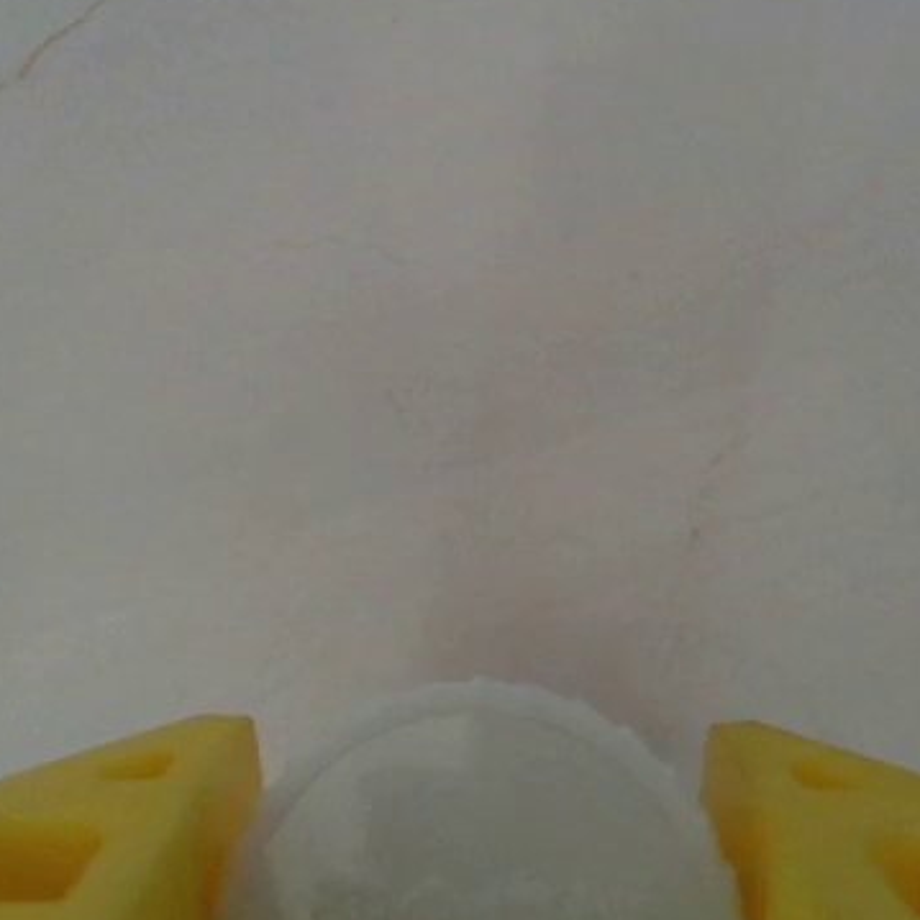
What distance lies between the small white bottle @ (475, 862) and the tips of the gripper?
1.4 cm
